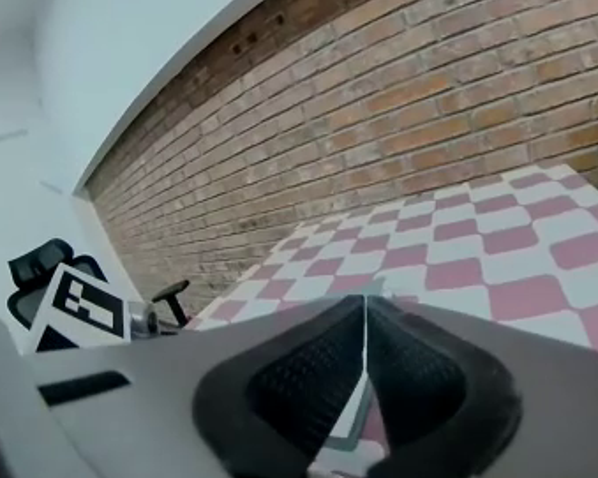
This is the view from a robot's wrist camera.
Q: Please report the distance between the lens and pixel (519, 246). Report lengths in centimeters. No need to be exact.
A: approx. 31 cm
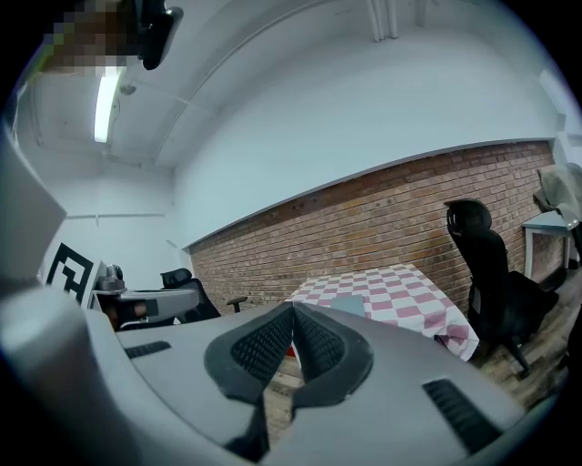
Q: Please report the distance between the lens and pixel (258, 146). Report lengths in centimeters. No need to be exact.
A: approx. 116 cm
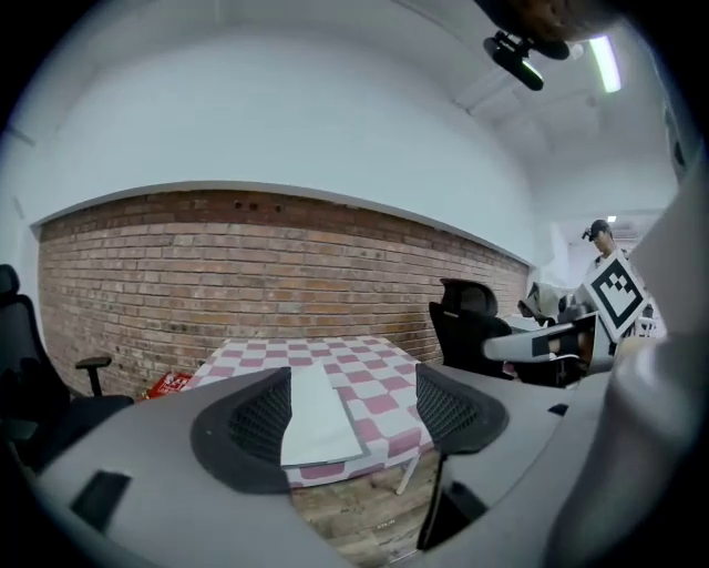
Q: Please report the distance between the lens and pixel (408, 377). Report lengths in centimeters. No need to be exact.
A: approx. 50 cm
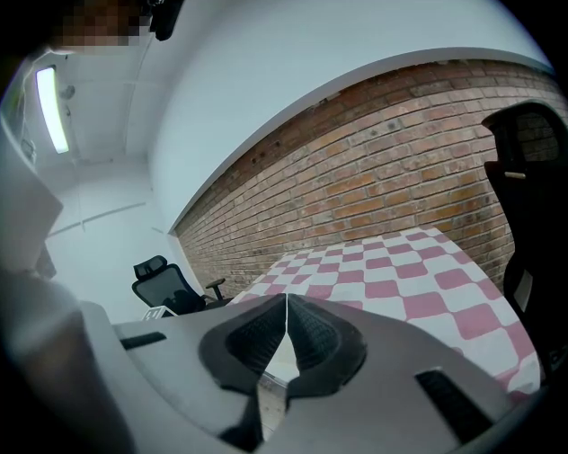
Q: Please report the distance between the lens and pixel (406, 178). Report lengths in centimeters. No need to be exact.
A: approx. 43 cm
